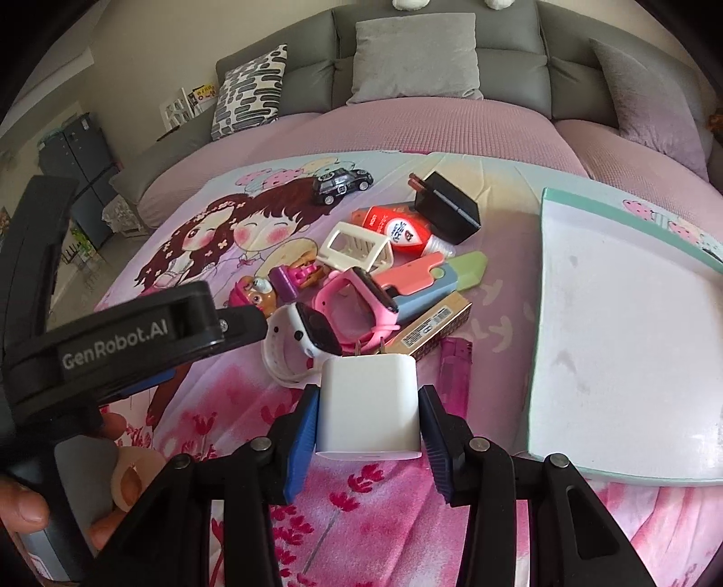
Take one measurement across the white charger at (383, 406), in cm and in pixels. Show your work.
Real size ≈ 3.9 cm
Endpoints: (319, 408), (418, 406)
Size in pixels = √((418 - 319)² + (408 - 406)²) = 99 px
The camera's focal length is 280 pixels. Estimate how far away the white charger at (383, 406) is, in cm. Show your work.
Distance from the camera = focal length · real size / size in pixels = 280 · 3.9 / 99 = 11.0 cm
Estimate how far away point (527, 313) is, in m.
0.171
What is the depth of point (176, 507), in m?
0.046
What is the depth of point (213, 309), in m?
0.070
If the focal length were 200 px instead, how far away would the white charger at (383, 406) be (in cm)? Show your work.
Distance from the camera = focal length · real size / size in pixels = 200 · 3.9 / 99 = 7.9 cm
